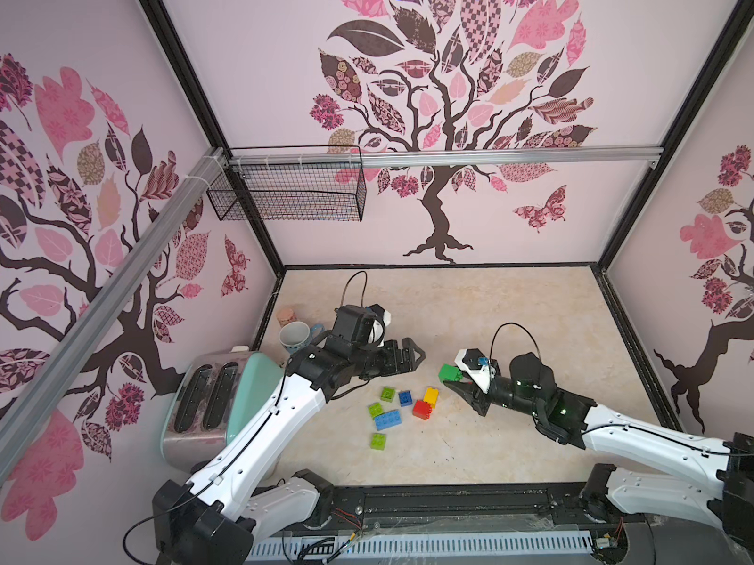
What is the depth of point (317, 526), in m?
0.721
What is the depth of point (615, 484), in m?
0.635
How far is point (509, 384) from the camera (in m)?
0.652
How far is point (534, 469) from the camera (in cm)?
81.2
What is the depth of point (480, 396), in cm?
65.2
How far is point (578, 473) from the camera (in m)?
0.808
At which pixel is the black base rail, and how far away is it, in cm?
(357, 508), 74.8 cm
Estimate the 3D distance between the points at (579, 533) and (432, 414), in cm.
40.2
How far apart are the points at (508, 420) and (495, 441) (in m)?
0.065
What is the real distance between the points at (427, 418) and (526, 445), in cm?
25.2
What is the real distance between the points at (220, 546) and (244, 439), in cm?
11.2
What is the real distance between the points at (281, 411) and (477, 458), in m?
0.533
